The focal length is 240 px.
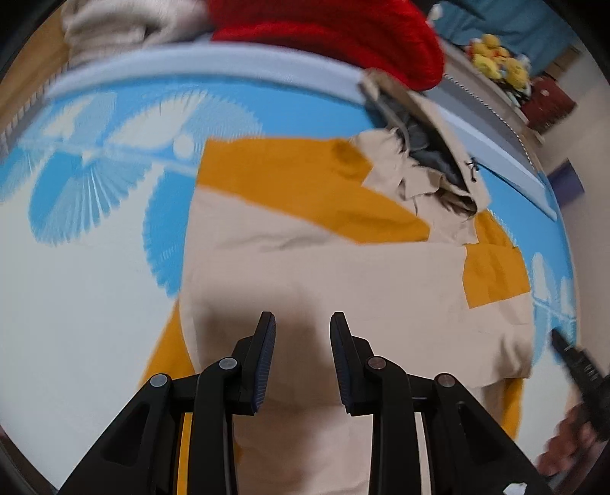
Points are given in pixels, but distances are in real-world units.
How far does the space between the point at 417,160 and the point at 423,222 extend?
12.6cm

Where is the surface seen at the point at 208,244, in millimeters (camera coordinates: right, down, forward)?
(-84, -13, 197)

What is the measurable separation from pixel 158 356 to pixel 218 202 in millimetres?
148

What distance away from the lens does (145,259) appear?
20.5 centimetres

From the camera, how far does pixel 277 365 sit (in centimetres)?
18.2

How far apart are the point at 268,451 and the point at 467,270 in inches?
12.53

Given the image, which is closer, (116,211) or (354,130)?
(116,211)

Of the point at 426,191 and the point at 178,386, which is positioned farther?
the point at 426,191

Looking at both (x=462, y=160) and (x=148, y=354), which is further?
(x=462, y=160)

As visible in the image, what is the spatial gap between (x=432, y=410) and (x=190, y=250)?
208 mm

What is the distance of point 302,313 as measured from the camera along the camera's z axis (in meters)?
0.200

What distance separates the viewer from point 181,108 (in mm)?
280

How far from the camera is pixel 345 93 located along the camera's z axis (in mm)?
354

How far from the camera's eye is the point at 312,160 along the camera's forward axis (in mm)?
275

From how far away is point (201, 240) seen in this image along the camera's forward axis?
7.78 inches

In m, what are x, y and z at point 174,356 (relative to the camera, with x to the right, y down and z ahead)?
(-0.103, 0.079, 0.156)

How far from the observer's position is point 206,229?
200 millimetres

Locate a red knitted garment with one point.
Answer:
[324, 30]
